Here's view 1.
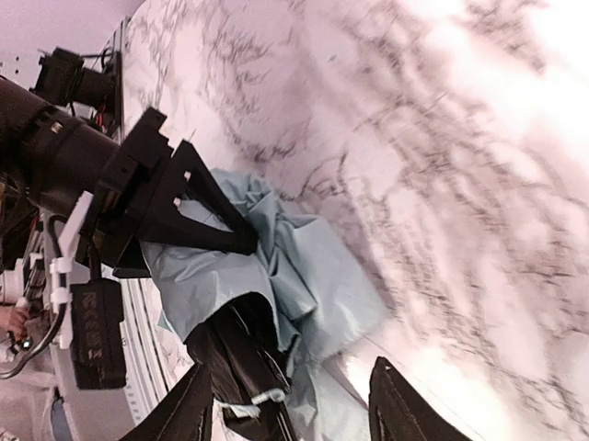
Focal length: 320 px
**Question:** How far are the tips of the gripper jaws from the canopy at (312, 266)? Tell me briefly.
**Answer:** 0.083 metres from the fingertips.

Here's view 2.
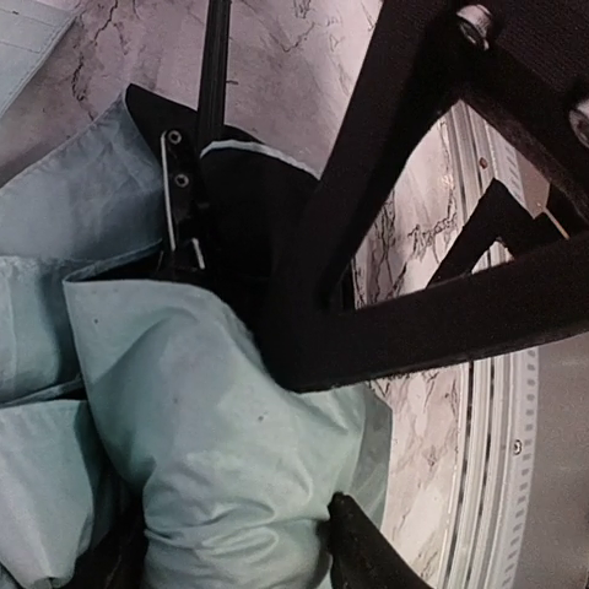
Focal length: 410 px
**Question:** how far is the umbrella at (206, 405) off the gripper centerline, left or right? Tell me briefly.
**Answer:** Best guess: 0.006 metres to the left.

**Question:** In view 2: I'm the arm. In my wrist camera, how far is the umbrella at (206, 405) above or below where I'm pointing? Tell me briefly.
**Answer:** That's 0.043 metres up, gripper frame.

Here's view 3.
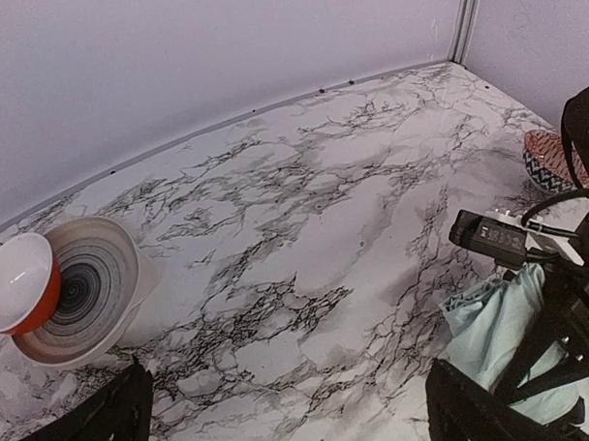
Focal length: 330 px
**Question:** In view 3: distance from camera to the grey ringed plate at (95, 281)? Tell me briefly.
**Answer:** Close to 0.310 metres.

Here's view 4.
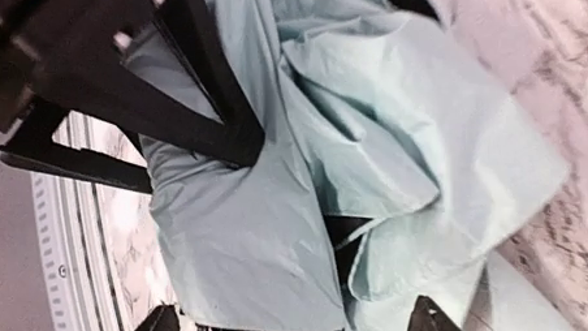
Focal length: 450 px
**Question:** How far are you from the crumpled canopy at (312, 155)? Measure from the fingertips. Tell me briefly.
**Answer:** I estimate 0.060 metres.

